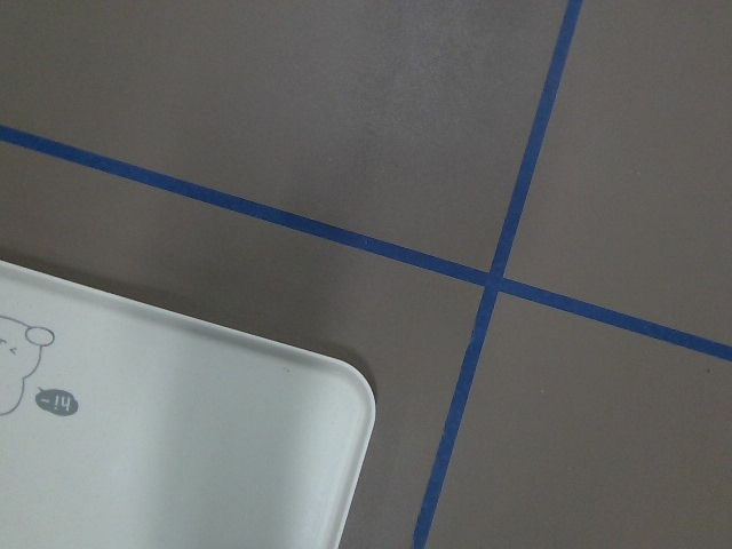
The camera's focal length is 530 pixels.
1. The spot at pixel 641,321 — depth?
~0.369 m
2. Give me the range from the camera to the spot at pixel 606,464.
~0.364 m
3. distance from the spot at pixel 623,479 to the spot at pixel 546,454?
~0.058 m
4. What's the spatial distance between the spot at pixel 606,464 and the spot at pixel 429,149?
~0.251 m
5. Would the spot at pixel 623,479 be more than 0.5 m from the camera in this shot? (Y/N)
N
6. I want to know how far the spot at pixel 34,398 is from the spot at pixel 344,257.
~0.225 m
